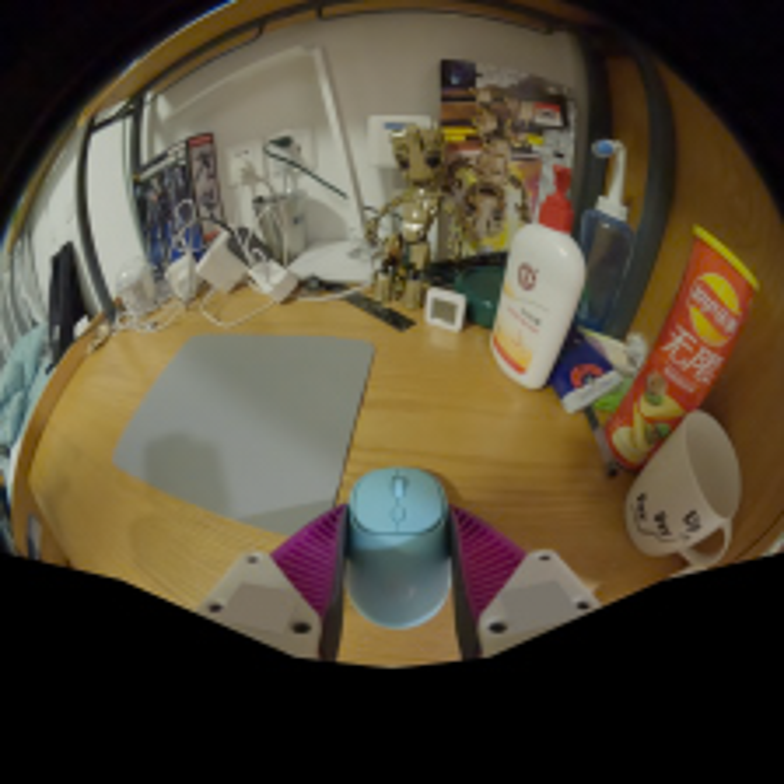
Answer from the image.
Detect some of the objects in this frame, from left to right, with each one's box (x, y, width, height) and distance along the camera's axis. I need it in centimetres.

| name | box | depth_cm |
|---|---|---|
| gray mouse pad | [112, 336, 262, 200] | 24.7 |
| white power adapter | [164, 252, 36, 49] | 41.3 |
| white power adapter | [196, 231, 52, 63] | 39.4 |
| white power adapter | [248, 259, 50, 42] | 37.2 |
| gold robot figurine | [364, 126, 80, 158] | 27.7 |
| small white digital clock | [424, 287, 42, 45] | 32.8 |
| gold robot figurine | [444, 84, 88, 175] | 34.1 |
| white pump bottle | [490, 168, 94, 220] | 20.4 |
| blue transparent bottle | [578, 140, 56, 192] | 24.2 |

